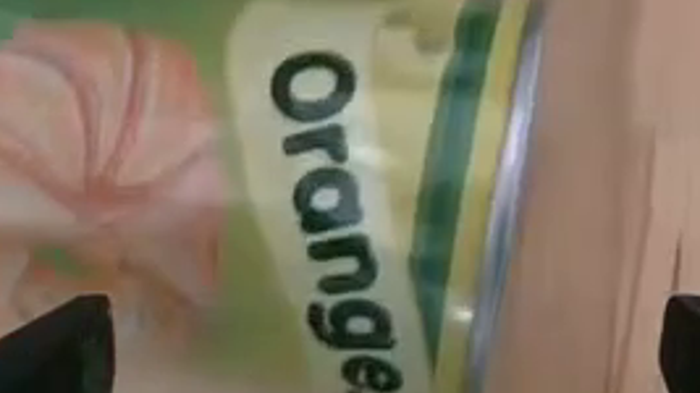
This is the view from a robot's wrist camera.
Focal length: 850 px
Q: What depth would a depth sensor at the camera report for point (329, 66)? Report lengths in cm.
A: 10.8
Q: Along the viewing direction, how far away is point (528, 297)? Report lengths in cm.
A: 16.1
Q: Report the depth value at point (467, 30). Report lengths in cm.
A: 10.8
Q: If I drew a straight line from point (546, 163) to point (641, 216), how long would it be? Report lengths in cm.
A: 2.0
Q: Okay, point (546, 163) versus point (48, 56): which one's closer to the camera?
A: point (48, 56)
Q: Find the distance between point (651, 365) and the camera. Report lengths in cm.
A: 15.5
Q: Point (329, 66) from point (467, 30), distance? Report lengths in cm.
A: 1.8
